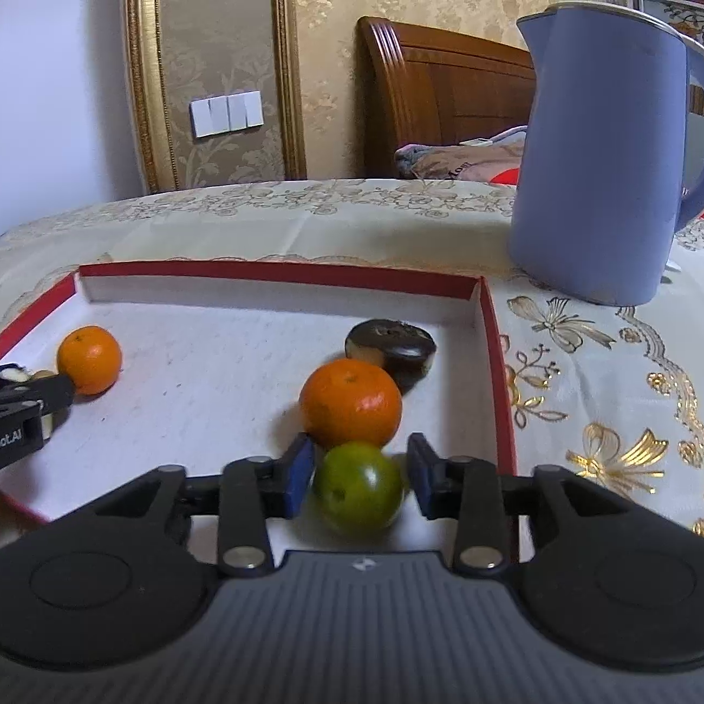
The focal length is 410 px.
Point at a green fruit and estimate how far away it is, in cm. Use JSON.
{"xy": [357, 487], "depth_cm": 11.5}
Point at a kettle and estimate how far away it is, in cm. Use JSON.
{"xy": [601, 203], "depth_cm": 24.0}
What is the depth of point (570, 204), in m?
0.255
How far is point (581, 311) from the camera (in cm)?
25.9
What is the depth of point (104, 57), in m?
0.596
